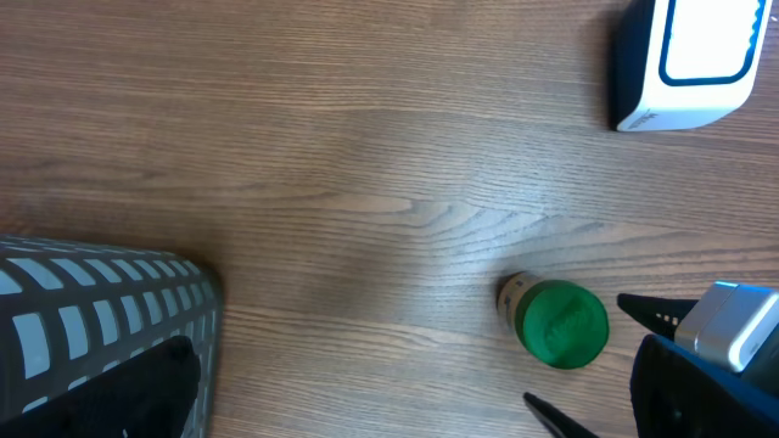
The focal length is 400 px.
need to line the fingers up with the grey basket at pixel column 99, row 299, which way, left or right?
My answer: left.
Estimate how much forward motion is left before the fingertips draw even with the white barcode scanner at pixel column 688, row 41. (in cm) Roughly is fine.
Approximately 27 cm.
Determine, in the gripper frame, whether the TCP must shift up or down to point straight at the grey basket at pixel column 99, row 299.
It's down in the gripper's frame.
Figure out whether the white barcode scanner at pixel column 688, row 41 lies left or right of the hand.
Right for the white barcode scanner at pixel column 688, row 41.
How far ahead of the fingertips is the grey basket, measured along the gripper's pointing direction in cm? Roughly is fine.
I'd say 9 cm.
